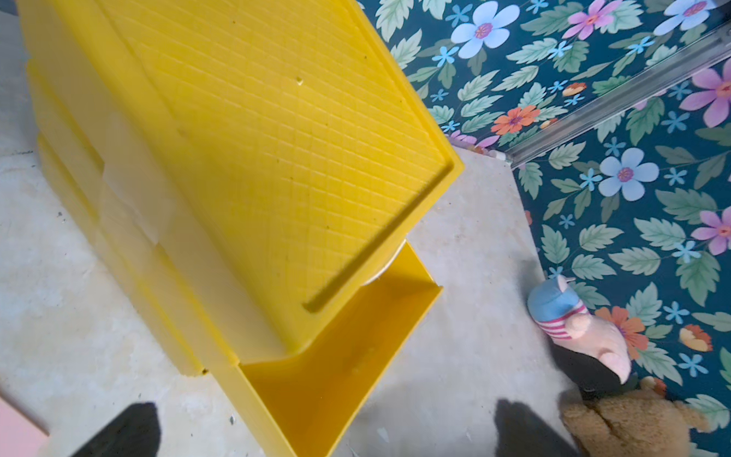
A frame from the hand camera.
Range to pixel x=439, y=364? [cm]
approx. 51.2 centimeters
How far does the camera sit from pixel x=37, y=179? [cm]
approx. 28.8 centimeters
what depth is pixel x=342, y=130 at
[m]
approx. 0.207 meters
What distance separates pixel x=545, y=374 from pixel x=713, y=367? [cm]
approx. 23.3 centimeters
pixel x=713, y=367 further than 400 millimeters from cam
yep
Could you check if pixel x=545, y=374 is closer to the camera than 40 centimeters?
nope
